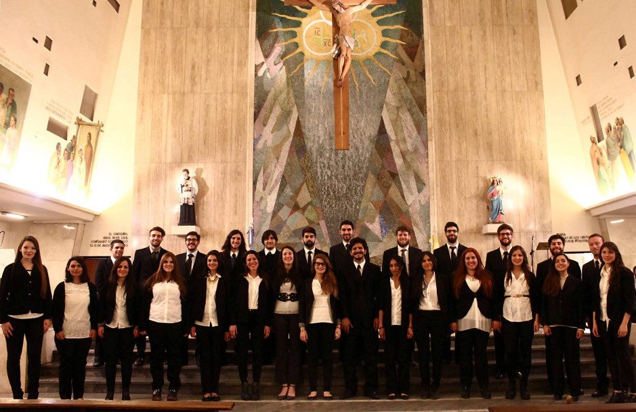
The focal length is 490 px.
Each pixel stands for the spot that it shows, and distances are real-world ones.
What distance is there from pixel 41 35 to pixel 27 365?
438 cm

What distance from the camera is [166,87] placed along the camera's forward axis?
9.05 meters

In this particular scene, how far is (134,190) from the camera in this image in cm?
881

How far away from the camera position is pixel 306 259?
16.0ft

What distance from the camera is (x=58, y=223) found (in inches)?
335

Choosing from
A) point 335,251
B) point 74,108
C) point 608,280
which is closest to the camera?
point 608,280

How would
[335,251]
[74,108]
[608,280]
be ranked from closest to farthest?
[608,280]
[335,251]
[74,108]

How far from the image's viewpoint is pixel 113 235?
8.72 meters

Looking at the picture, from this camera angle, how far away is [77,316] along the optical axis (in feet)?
13.9

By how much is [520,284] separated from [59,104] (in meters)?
6.94

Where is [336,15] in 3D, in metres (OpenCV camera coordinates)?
(0.28, -2.79, 7.26)

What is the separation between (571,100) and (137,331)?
8136 millimetres

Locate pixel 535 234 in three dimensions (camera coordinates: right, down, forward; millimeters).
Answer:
(3778, 488, 8586)

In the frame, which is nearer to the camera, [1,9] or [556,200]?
[1,9]

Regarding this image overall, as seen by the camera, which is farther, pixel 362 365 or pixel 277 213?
pixel 277 213

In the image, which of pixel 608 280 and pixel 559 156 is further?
pixel 559 156

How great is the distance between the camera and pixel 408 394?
4383 millimetres

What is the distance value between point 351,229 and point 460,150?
4727 millimetres

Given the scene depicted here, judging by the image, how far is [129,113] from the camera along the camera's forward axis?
29.6 feet

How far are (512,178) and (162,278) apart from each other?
21.7ft

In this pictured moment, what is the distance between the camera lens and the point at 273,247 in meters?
5.09

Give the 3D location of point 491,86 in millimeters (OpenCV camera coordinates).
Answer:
(3166, -2183, 9023)

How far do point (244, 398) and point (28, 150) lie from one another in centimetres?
500
